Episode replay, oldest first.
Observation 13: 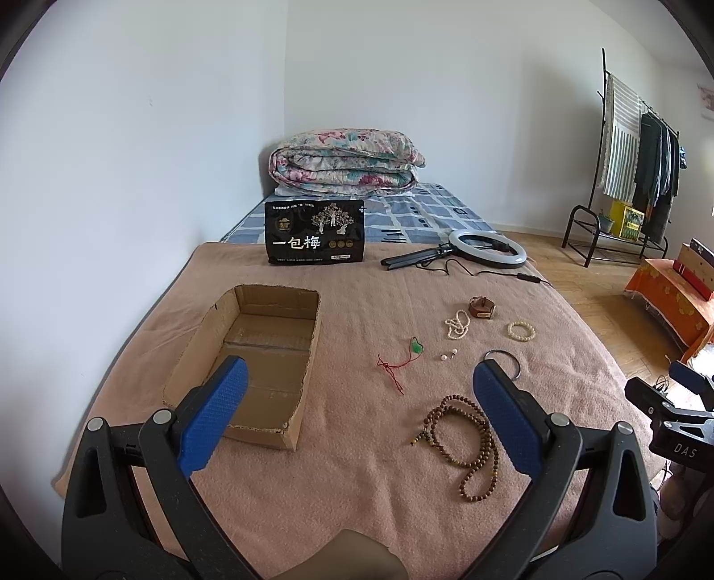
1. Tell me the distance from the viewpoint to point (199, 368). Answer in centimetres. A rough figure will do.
34
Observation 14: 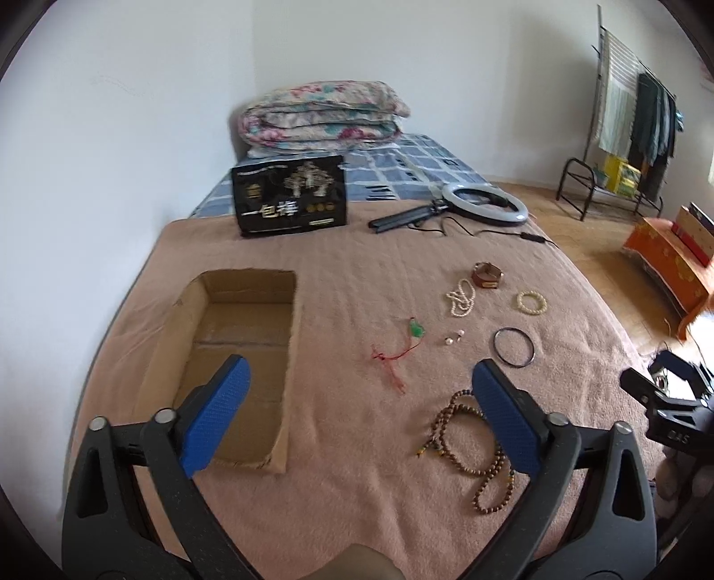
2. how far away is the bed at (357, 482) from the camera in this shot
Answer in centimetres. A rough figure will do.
22
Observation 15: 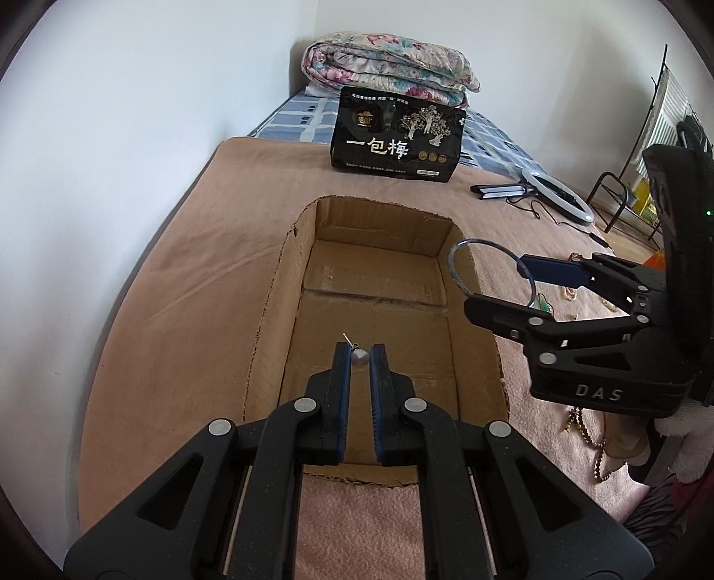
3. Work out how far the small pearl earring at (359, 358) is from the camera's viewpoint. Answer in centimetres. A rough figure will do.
14
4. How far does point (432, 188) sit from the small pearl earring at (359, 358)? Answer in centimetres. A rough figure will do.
41
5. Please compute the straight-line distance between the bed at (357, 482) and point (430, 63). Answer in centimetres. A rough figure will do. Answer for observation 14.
186
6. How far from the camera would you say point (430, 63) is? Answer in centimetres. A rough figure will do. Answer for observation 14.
122
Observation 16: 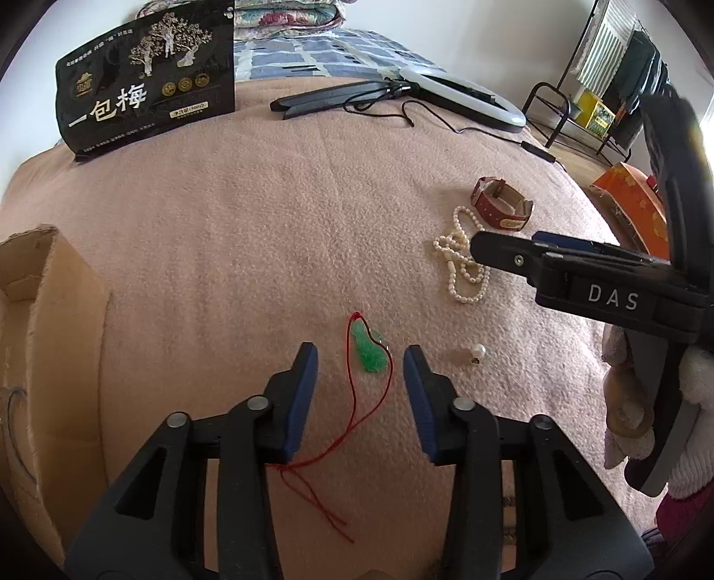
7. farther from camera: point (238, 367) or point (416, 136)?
point (416, 136)
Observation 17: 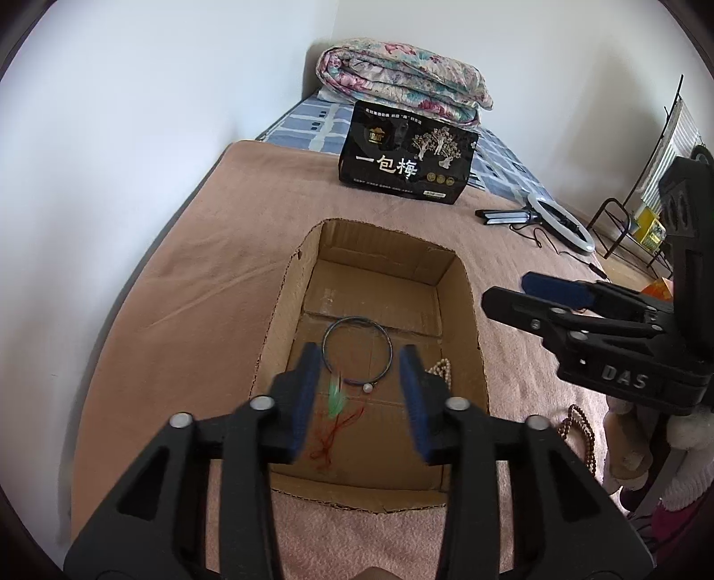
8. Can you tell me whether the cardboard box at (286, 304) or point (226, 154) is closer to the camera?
cardboard box at (286, 304)
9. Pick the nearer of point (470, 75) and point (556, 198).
point (470, 75)
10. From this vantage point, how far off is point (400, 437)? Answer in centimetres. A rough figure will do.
21
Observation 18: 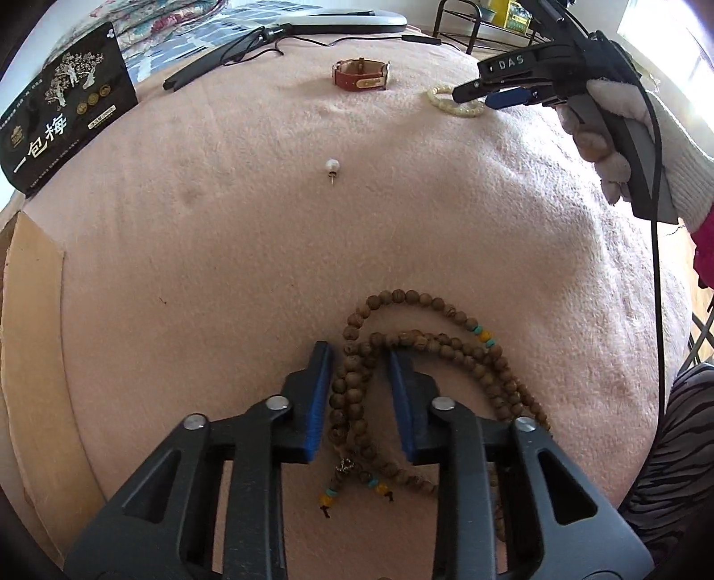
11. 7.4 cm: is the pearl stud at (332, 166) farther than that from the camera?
Yes.
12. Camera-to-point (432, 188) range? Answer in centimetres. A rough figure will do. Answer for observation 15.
47
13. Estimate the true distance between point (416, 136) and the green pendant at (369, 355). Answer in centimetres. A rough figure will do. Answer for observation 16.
25
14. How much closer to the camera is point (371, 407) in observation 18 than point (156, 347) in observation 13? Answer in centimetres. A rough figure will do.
27
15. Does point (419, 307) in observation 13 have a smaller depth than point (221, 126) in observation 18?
No.
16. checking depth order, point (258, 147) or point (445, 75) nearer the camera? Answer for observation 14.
point (258, 147)
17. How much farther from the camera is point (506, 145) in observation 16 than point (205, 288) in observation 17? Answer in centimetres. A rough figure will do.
5
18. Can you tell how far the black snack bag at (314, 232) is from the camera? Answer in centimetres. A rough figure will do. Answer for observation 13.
63
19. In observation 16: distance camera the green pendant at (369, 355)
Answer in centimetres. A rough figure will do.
14
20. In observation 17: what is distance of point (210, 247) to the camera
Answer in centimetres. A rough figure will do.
31
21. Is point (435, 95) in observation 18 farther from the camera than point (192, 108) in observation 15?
No.
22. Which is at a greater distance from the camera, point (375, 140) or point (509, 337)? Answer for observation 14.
point (375, 140)
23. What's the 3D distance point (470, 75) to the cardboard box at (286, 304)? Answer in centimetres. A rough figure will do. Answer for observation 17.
114
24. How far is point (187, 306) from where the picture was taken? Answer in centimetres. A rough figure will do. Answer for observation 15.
24
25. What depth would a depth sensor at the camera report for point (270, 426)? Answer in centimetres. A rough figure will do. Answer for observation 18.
7
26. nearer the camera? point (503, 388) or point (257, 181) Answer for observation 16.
point (503, 388)
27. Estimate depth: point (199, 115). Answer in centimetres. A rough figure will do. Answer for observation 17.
33
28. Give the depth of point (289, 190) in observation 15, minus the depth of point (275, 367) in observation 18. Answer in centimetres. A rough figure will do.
29
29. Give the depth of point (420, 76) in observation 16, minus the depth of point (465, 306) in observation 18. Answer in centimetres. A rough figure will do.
22
